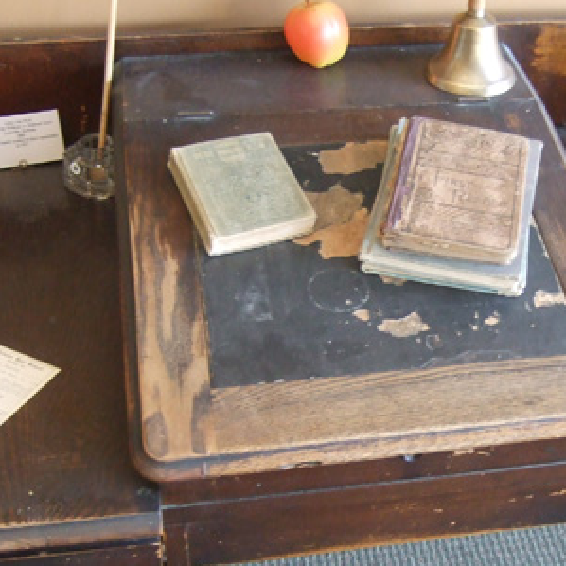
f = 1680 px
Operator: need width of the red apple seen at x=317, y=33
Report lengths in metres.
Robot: 0.074 m, roughly.
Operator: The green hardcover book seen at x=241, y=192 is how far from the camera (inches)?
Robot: Close to 70.8 in.
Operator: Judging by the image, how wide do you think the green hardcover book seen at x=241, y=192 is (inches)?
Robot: 5.7 in
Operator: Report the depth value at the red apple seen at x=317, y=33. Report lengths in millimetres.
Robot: That's 1988 mm.
